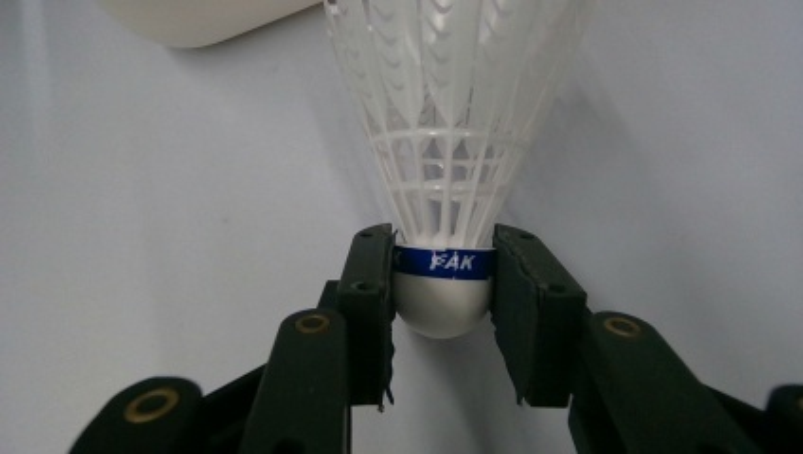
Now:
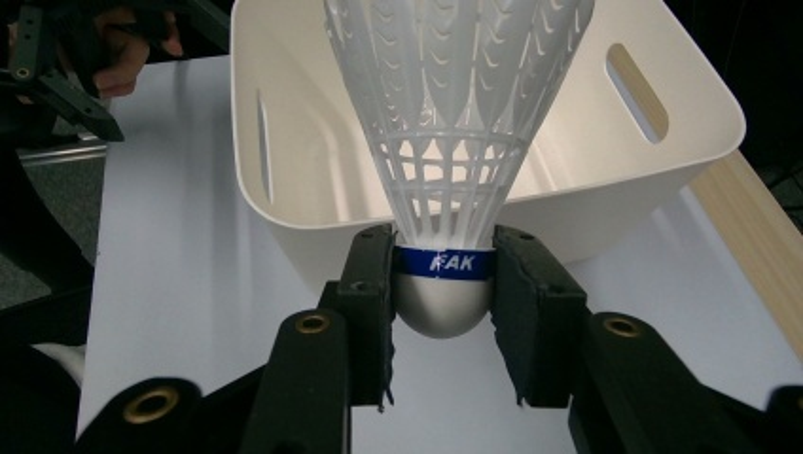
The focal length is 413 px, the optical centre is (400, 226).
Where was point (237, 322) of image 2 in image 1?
[25, 131]
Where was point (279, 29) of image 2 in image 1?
out of view
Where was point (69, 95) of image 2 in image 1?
moved
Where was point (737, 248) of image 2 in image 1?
out of view
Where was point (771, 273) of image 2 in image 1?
out of view
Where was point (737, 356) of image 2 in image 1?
out of view
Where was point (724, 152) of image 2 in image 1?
out of view
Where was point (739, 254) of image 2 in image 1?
out of view
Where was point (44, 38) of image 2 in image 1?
out of view
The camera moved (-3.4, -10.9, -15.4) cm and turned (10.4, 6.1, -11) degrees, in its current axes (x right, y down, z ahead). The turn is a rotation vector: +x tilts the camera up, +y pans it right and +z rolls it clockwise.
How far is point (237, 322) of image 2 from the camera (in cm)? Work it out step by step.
Same point in image 1: (25, 131)
Lens distortion: small
With the camera's turn undone = (25, 131) rotated by (-10.4, -6.1, 11) degrees = (-24, 123)
Shift in x = -24 − 237 = -261 px
Pixels from centre = -24 − 400 = -424 px
Depth = (focal length × move right − pixels from centre × move ahead) / shift = (413 × (-3.4) − (-424) × (-15.4)) / (-261) = (-1404.2 − 6529.6) / (-261) = -7933.8 / (-261) = 30.4 cm
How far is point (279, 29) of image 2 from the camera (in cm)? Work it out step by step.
Same point in image 1: out of view, so can't triangulate
Depth ≈ 27.7 cm
